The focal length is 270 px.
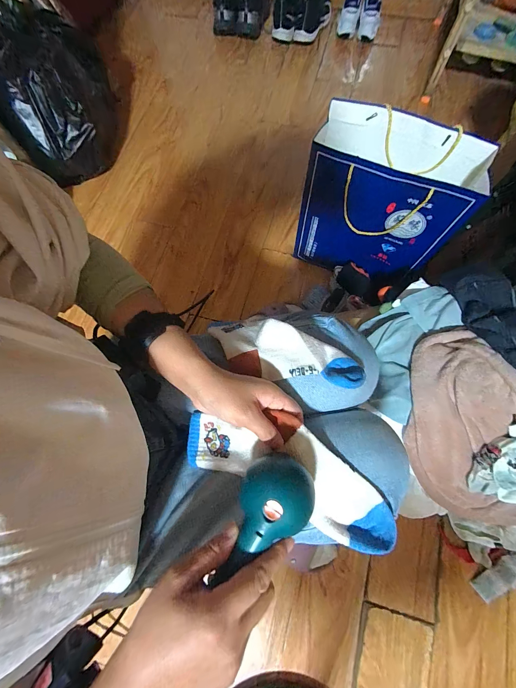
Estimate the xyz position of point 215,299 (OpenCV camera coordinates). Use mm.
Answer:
(-125, -129, 800)

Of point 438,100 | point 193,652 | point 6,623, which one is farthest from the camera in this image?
point 438,100

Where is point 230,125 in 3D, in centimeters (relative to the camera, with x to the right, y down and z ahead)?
(-10.1, -79.1, 98.9)

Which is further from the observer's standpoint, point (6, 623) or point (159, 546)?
point (159, 546)

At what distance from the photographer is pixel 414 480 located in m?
0.502

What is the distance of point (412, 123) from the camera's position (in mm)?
525

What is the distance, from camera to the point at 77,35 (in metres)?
0.775

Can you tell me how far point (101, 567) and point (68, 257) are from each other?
267 mm

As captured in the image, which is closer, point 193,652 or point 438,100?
point 193,652

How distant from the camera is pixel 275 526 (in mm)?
244

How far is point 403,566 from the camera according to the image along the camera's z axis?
59.0 centimetres

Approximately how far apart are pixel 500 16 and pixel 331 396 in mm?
1358

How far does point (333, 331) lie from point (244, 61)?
4.455ft

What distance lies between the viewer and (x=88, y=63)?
810 mm

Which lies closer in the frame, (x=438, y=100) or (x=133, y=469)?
(x=133, y=469)

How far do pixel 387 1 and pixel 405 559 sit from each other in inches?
73.26

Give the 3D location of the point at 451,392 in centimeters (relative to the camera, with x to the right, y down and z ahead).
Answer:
(29.7, 7.5, 42.1)

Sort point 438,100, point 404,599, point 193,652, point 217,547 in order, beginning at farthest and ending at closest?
point 438,100, point 404,599, point 217,547, point 193,652

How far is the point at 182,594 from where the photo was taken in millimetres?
206

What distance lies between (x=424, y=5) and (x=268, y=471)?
1764mm

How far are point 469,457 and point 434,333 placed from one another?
0.207 meters

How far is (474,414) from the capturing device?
0.410 m

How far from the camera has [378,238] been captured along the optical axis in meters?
0.636
